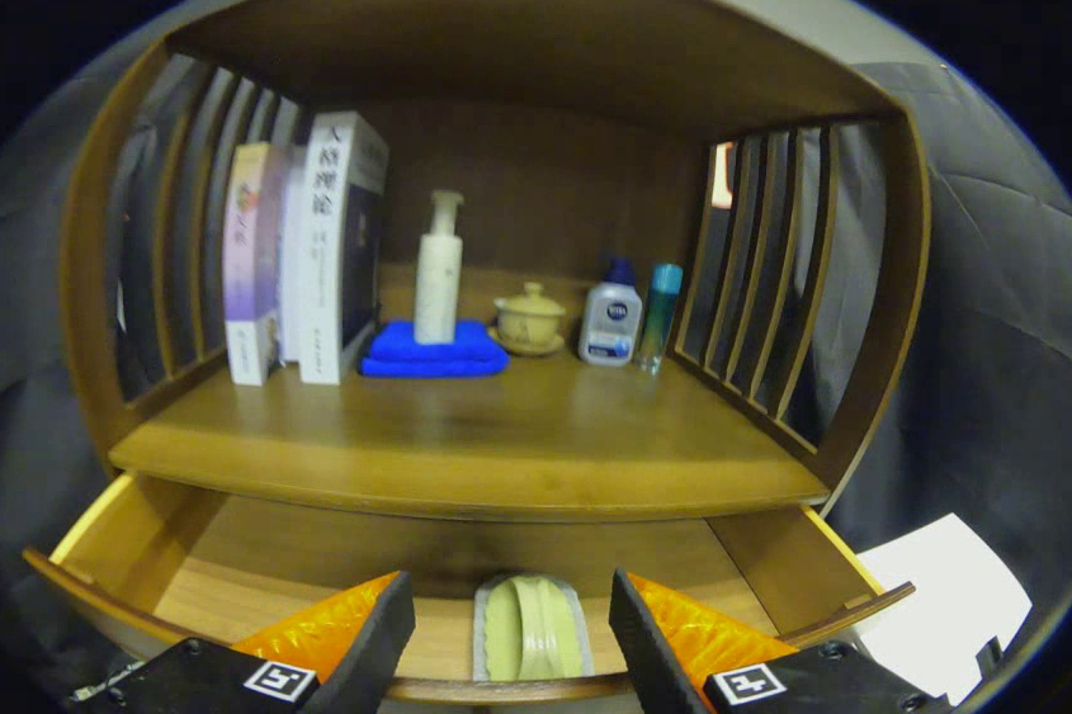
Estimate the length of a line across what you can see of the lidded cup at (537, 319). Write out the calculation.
Actual size ≈ 7.6 cm
Opposite edges: (494, 316), (565, 322)
Size in the image = √((565 − 494)² + (322 − 316)²) = 71 px
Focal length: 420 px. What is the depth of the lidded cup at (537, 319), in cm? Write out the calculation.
Depth = focal length × actual size / size in the image = 420 × 7.6 / 71 = 45.0 cm
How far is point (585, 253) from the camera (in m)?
0.48
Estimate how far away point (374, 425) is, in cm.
27.4
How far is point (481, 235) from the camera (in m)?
0.46
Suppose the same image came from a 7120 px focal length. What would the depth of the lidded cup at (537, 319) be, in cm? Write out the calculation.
Depth = focal length × actual size / size in the image = 7120 × 7.6 / 71 = 762.1 cm
